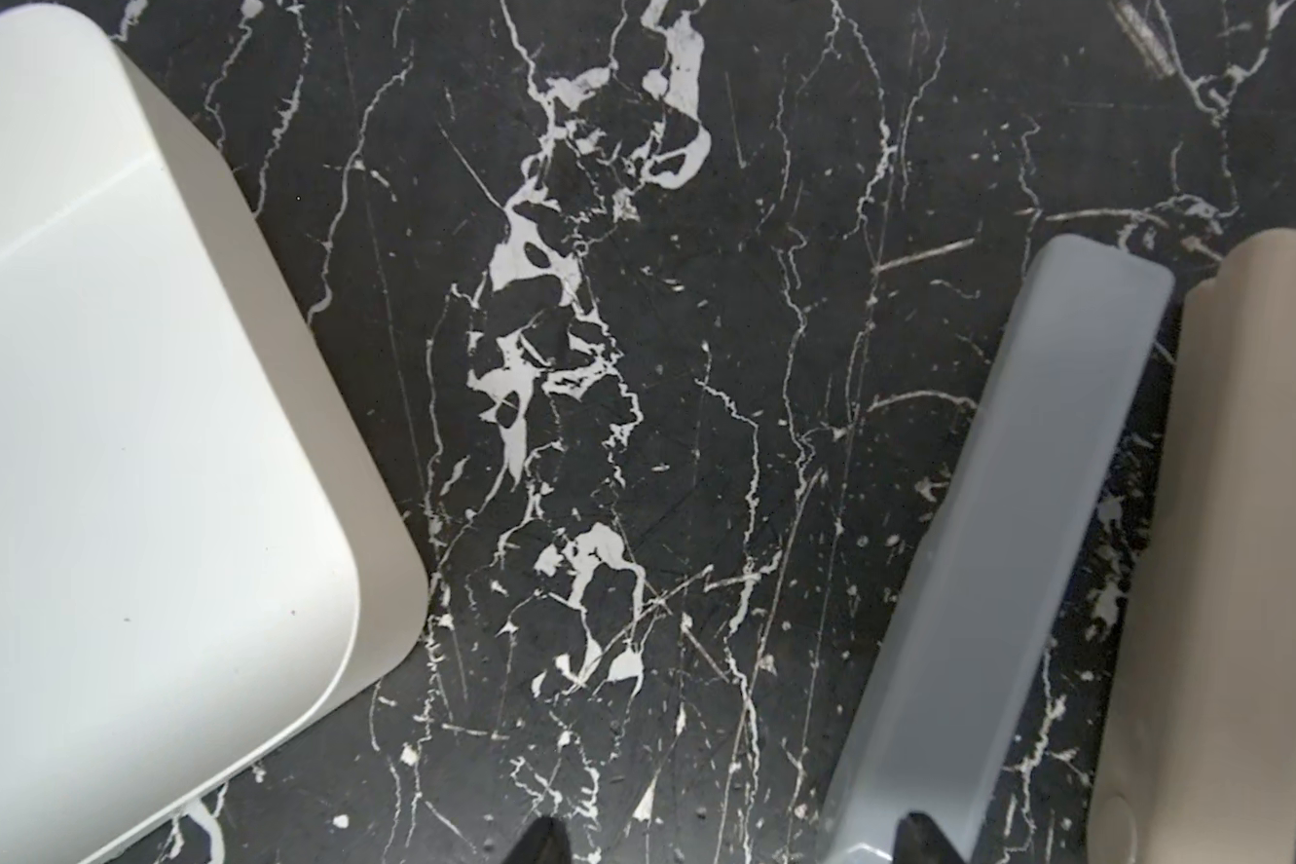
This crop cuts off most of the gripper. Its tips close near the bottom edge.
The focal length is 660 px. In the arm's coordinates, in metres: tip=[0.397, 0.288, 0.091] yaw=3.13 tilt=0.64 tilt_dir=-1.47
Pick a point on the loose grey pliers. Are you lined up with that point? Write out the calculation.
Loose grey pliers: pixel (999, 569)
Spot straight below the gripper: (769, 735)
Gap right in the image ≈ 0.050 m
Gap up in the image ≈ 0.039 m
Image right, in the arm's axes = (cos(yaw), sin(yaw)) = (cos(3.13), sin(3.13)) = (-1.000, 0.012)
Image up, in the arm's axes = (-sin(yaw), cos(yaw)) = (-0.012, -1.000)
Move = gap right × image right + gap up × image up = 0.050 × (-1.000, 0.012) + 0.039 × (-0.012, -1.000) = (-0.050, -0.038) m
Goal = tip + move = (0.397, 0.288) + (-0.050, -0.038) = (0.347, 0.250) m
Length of the move = √((-0.050)² + (-0.038)²) = 0.063 m
Lined up (within 0.02 m)? 0.063 ≥ 0.02, so no
